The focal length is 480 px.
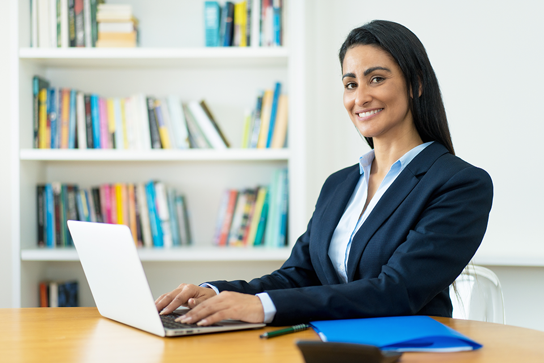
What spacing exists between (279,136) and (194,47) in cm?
69

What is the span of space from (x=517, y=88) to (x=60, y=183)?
2247 mm

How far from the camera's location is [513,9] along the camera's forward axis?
2242 millimetres

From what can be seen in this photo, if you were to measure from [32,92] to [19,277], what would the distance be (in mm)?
893

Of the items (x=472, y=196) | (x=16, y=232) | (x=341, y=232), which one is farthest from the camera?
(x=16, y=232)

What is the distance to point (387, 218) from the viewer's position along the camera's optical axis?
4.03 feet

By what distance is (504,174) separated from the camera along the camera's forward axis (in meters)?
2.24

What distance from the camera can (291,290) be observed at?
99 cm

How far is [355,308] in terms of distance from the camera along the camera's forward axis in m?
0.99

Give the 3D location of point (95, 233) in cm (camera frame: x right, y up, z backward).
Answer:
(-35, -10, -95)

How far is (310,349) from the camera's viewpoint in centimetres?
67

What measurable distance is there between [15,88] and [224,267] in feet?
4.35

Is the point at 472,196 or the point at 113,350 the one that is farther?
the point at 472,196

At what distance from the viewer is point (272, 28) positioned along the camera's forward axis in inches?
91.4

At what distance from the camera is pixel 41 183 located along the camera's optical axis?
8.16ft

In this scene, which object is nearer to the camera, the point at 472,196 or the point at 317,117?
the point at 472,196

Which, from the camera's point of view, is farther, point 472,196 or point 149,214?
point 149,214

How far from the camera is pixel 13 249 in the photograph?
2.25 meters

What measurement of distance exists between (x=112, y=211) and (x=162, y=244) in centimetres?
30

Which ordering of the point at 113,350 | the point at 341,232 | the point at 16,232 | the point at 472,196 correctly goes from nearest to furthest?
the point at 113,350 < the point at 472,196 < the point at 341,232 < the point at 16,232

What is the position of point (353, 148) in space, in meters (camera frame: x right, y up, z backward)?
(0.42, 0.17, -2.45)

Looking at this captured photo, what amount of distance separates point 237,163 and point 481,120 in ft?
3.99

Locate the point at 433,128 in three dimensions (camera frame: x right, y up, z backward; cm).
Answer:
(45, 15, -135)
